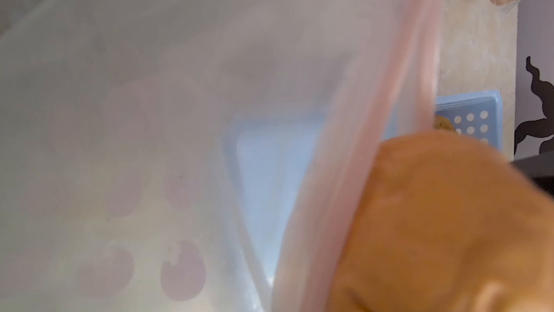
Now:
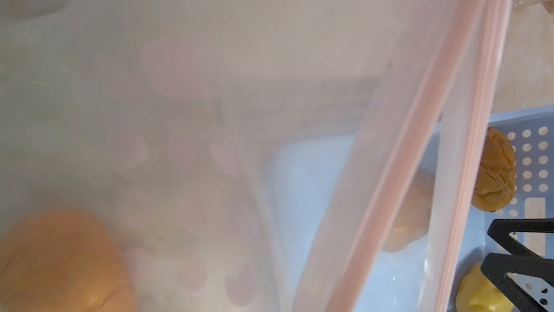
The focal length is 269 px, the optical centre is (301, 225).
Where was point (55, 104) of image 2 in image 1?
out of view
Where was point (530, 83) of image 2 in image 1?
[477, 70]
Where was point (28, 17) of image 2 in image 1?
out of view
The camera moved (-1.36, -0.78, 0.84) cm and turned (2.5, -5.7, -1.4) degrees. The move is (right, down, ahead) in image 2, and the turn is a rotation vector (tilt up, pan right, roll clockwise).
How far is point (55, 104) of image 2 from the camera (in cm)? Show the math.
In image 1: out of view, so can't triangulate
Depth by eye ≈ 16.4 cm
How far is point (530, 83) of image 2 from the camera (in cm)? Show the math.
In image 1: (477, 70)
Lens distortion: small, but non-square pixels can throw off triangulation
Depth by eye ≈ 40.4 cm
